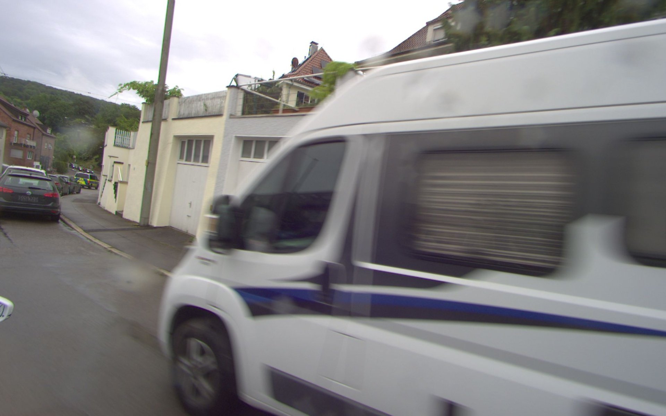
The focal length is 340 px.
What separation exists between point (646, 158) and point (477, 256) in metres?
0.75

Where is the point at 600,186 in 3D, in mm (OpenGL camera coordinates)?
(948, 106, -1221)

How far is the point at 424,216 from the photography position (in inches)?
67.7

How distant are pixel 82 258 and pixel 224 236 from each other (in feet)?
21.8

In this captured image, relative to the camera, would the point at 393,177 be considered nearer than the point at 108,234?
Yes

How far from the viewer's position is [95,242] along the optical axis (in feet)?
29.7

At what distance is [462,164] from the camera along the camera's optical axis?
5.37 feet

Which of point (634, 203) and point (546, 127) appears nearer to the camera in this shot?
point (634, 203)

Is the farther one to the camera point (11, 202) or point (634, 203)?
point (11, 202)

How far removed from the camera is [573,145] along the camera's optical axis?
131 centimetres

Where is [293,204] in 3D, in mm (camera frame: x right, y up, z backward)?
(-347, 104, -2926)

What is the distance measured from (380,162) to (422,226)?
0.39 m

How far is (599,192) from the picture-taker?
47.3 inches

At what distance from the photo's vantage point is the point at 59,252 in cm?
726

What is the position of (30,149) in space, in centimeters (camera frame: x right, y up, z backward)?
(-4982, 1061, -5603)

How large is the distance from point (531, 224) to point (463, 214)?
1.00 feet

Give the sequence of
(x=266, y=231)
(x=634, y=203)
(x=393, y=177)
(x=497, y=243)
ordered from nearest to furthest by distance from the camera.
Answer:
1. (x=634, y=203)
2. (x=497, y=243)
3. (x=393, y=177)
4. (x=266, y=231)

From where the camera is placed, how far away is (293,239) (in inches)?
87.0

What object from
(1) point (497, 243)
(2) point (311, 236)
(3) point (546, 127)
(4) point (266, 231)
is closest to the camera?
(3) point (546, 127)

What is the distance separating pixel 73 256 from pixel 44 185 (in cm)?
566

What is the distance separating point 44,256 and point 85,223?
549 centimetres

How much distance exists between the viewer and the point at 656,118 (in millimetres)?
1295

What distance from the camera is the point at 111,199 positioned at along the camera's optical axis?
54.0 feet
